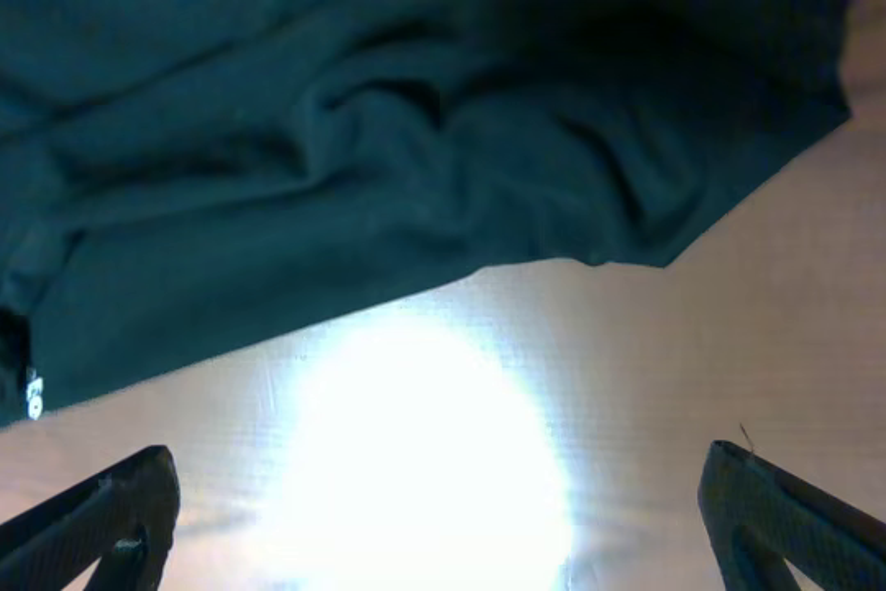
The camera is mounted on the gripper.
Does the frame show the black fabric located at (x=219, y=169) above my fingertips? yes
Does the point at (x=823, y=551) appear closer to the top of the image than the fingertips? no
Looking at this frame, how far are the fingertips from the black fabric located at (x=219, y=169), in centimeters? 18.9
